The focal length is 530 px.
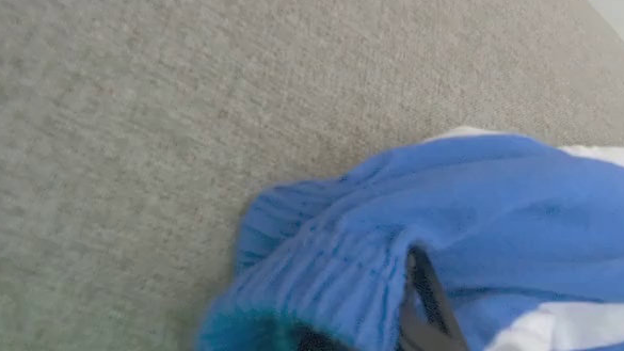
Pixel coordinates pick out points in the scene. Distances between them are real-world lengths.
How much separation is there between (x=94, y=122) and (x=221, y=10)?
4.0 cm

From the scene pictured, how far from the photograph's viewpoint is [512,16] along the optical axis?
19.4 cm

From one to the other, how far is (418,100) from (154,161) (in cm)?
7.5

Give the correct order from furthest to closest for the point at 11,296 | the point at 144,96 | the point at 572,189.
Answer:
the point at 572,189, the point at 144,96, the point at 11,296

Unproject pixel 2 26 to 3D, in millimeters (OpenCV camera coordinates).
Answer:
(-52, -25, 95)

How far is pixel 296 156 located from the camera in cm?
11.6

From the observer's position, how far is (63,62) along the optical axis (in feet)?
0.320

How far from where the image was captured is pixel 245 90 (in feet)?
0.380

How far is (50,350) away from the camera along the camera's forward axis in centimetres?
8.2

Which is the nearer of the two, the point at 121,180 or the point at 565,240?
the point at 121,180

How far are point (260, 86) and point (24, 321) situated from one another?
2.53 inches

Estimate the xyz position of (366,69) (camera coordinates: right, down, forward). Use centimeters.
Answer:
(1.4, -2.7, 13.7)

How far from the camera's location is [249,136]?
0.367ft

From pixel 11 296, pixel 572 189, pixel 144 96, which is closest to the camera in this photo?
pixel 11 296

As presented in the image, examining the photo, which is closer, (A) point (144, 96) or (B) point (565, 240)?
(A) point (144, 96)

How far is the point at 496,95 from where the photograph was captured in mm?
170

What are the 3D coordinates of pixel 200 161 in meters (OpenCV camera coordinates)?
(-0.022, -0.003, 0.105)

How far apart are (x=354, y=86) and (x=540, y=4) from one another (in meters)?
0.124

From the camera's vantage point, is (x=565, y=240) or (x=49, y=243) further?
(x=565, y=240)

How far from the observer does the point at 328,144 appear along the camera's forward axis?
0.122 meters

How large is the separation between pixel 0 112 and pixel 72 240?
0.077 ft

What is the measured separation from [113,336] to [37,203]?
25mm

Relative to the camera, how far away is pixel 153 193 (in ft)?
0.321
